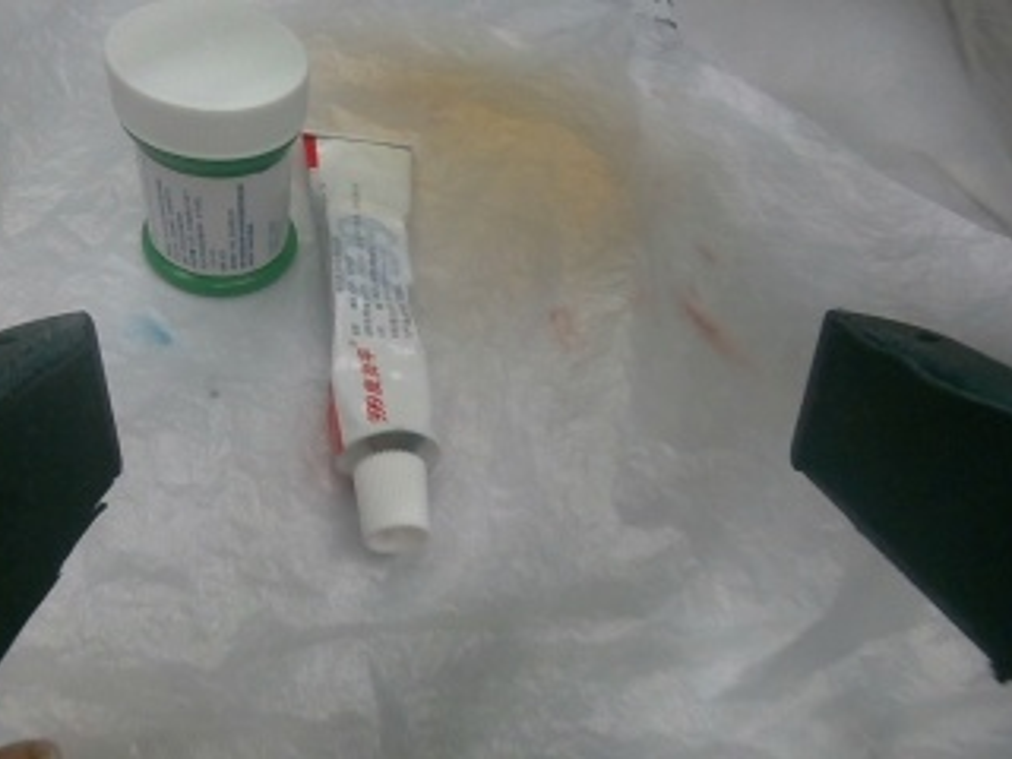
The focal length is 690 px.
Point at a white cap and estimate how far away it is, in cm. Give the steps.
Pixel: (203, 58)
Edge pixels: (112, 80), (305, 80)
Apparent span = 305 - 112 = 193 px
Actual span: about 3.7 cm
Distance from the camera = focal length * actual span / apparent span = 690 * 3.7 / 193 = 13.2 cm
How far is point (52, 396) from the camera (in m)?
0.070
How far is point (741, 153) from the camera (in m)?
0.255
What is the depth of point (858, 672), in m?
0.148
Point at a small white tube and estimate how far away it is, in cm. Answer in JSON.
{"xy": [384, 450], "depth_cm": 14.0}
